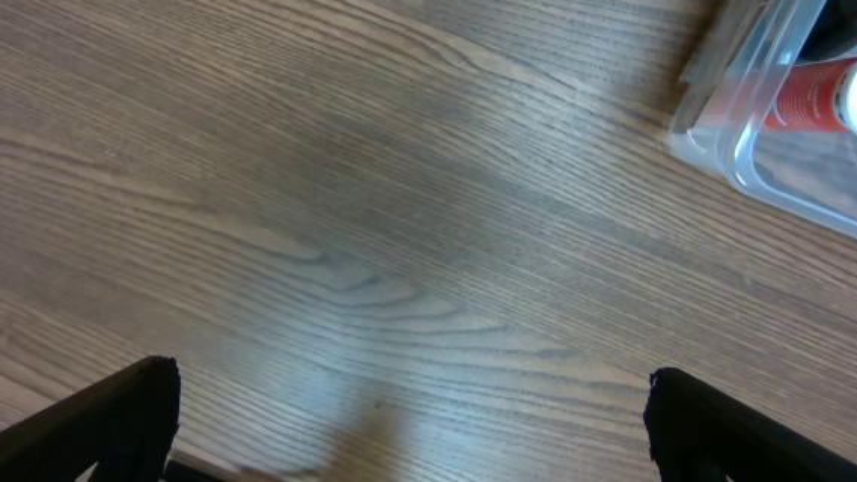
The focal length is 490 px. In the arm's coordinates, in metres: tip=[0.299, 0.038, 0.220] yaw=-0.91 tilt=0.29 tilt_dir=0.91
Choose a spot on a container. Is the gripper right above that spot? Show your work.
Container: pixel (817, 173)
Going straight down, the gripper lands at: (435, 202)
Gap right in the image ≈ 0.234 m
Gap up in the image ≈ 0.022 m
Image right, in the arm's axes = (cos(yaw), sin(yaw)) = (cos(-0.91), sin(-0.91)) = (0.614, -0.790)
Image up, in the arm's axes = (-sin(yaw), cos(yaw)) = (0.790, 0.614)
Move = gap right × image right + gap up × image up = 0.234 × (0.614, -0.790) + 0.022 × (0.790, 0.614) = (0.161, -0.171) m
Target = tip + move = (0.299, 0.038) + (0.161, -0.171) = (0.460, -0.133) m
Distance to move = √(0.161² + (-0.171)²) = 0.235 m
Lined up (within 0.02 m)? 0.235 ≥ 0.02, so no
